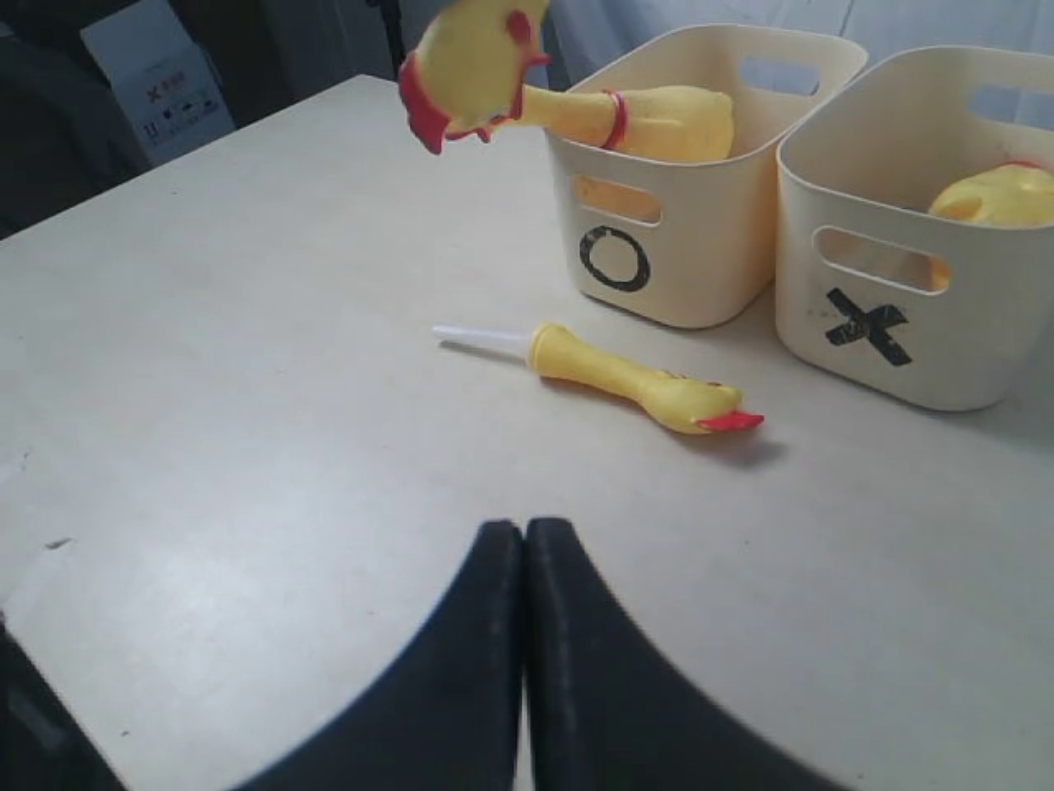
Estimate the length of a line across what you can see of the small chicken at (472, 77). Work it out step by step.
Real span ≈ 7.6 cm
Opposite edges: (399, 77), (522, 77)
Apparent span = 522 - 399 = 123 px
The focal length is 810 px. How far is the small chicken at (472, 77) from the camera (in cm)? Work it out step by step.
Depth = focal length · real span / apparent span = 810 · 7.6 / 123 = 50.0 cm
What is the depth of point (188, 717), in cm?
42.4
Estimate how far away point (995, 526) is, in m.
0.452
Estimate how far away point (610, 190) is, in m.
0.578
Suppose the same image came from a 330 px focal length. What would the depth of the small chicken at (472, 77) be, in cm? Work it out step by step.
Depth = focal length · real span / apparent span = 330 · 7.6 / 123 = 20.4 cm
